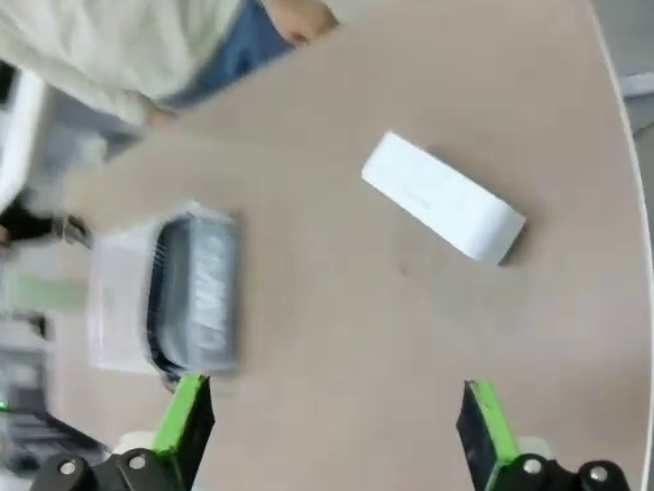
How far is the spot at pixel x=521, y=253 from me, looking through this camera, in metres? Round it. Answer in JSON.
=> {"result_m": 0.38}
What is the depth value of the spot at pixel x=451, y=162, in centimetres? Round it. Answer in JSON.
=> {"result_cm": 43}
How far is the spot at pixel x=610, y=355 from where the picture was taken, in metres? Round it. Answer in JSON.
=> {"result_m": 0.31}
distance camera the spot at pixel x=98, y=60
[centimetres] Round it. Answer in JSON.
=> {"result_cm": 65}
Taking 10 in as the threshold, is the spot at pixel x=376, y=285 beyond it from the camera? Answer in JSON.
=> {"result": true}
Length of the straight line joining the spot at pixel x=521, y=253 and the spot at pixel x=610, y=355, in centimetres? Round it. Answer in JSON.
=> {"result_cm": 11}
